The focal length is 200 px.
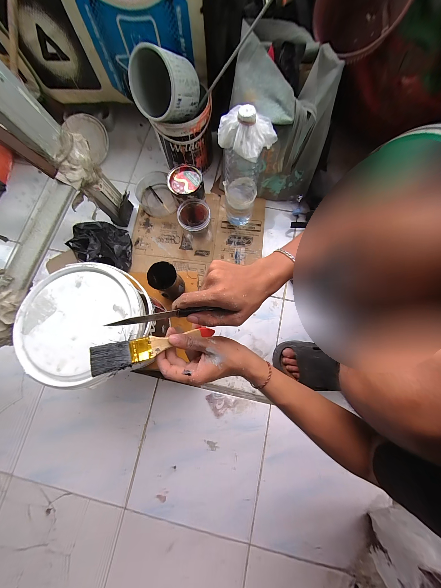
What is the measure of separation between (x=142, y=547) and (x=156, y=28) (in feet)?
4.139

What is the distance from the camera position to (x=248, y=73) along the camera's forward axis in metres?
0.459

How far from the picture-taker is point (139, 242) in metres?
0.657

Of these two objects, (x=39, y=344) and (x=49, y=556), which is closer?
(x=39, y=344)

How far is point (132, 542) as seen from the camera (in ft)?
1.509

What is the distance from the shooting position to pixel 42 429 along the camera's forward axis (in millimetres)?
495

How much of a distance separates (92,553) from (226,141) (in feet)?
3.129

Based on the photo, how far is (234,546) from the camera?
0.460 m

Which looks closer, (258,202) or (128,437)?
(128,437)

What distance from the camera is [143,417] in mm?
530

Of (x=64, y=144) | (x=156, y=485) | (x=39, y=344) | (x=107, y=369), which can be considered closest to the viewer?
(x=107, y=369)

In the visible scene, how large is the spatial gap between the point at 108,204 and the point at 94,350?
20.32 inches

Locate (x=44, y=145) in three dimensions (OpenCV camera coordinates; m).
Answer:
(-0.352, -0.296, 0.403)

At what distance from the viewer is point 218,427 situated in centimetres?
50.8

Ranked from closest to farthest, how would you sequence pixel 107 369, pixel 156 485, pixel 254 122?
pixel 107 369, pixel 254 122, pixel 156 485

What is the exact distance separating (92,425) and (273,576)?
525 millimetres

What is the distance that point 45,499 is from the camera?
48.8 centimetres

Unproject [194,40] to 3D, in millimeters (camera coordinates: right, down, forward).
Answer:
(-71, -688, 548)

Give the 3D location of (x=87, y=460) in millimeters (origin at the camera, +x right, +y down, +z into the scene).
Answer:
(-326, 410, 496)

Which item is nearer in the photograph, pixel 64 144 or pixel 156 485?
pixel 64 144

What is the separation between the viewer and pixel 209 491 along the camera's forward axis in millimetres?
482

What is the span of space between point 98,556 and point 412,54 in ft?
4.227

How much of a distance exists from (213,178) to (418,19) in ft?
1.848
